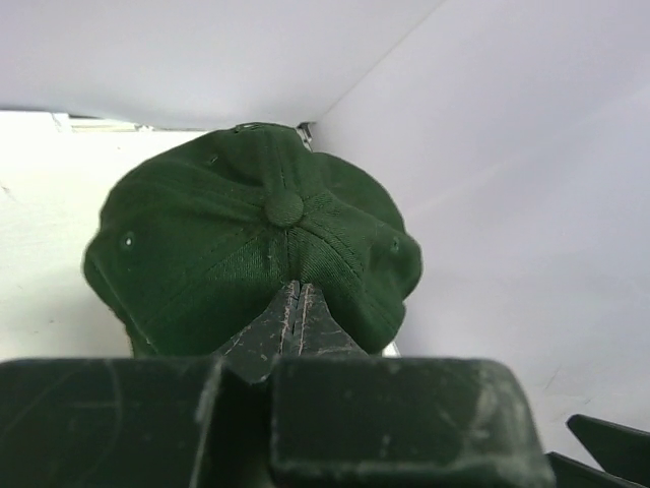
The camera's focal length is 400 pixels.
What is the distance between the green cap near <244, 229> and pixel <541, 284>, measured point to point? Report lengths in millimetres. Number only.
515

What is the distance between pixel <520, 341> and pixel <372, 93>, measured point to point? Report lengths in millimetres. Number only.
452

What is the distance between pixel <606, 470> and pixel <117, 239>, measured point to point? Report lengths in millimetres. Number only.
332

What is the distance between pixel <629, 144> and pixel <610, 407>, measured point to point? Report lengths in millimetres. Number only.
328

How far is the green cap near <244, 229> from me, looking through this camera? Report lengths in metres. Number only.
0.15

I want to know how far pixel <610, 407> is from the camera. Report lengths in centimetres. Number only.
51

